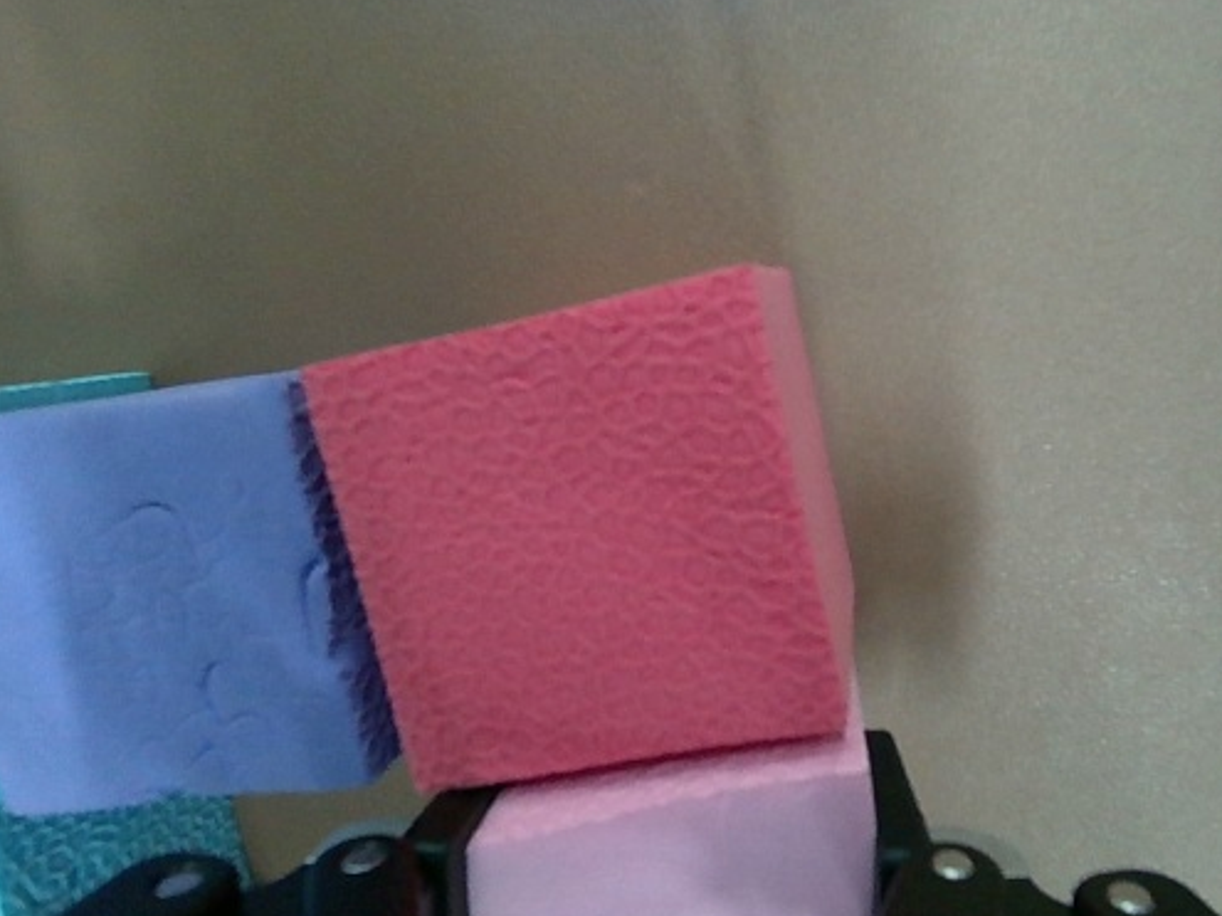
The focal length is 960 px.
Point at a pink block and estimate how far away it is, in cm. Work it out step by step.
Pixel: (586, 497)
Opposite edges: (544, 316), (638, 758)
Size in the image = sqrt((638 - 544)**2 + (758 - 316)**2) = 452 px
Real size ~ 5.7 cm
Depth = focal length * real size / size in the image = 960 * 5.7 / 452 = 12.1 cm
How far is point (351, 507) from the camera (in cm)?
12.2
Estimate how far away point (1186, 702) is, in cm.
17.1
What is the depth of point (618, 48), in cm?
16.6
